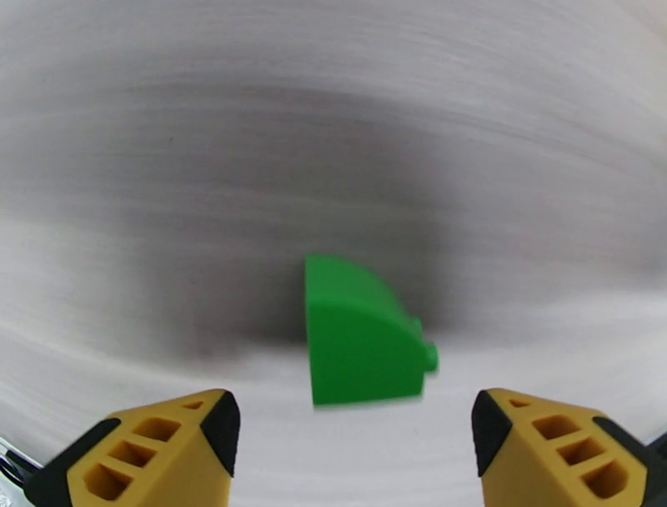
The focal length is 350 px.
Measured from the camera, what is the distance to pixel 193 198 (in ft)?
0.297

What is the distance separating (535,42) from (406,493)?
20.1 cm

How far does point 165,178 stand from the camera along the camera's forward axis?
8.8 centimetres

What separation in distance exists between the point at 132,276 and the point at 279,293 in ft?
0.156

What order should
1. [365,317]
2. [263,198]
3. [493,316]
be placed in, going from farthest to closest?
1. [493,316]
2. [263,198]
3. [365,317]

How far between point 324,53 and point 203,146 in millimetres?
41

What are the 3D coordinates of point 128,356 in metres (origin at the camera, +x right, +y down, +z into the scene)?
(-0.076, 0.039, 0.101)

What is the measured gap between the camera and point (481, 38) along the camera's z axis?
8.7cm

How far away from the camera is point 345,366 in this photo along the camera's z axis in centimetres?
7.5

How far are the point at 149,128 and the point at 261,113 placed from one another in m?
0.033

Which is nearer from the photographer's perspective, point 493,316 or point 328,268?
point 328,268

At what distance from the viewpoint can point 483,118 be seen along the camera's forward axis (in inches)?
3.70

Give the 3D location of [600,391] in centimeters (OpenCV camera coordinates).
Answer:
(14.5, 8.2, 14.1)

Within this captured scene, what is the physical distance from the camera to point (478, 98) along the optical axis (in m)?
0.092

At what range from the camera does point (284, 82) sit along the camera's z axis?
8.5 cm

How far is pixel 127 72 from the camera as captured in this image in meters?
0.077

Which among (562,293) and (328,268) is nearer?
(328,268)

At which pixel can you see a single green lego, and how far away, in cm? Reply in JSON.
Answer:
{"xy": [363, 342], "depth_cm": 7.4}
